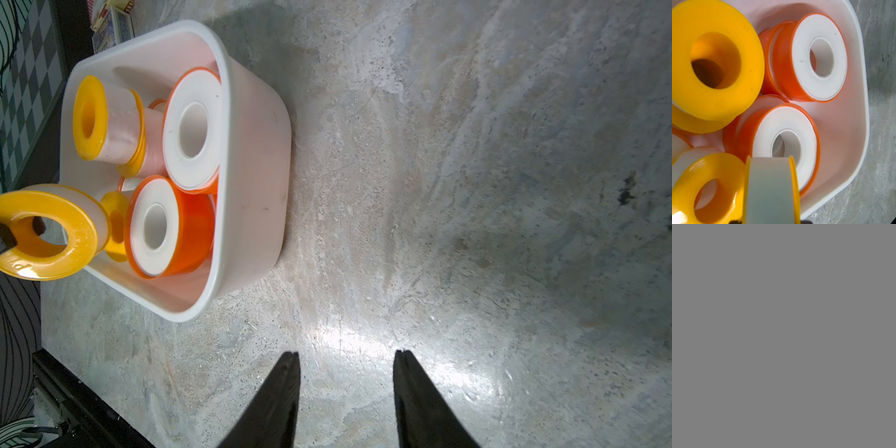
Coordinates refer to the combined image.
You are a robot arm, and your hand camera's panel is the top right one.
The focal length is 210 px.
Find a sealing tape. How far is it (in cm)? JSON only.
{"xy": [707, 103], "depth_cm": 11.0}
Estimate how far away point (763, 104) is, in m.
0.177
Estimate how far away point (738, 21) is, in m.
0.119
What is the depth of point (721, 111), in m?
0.114
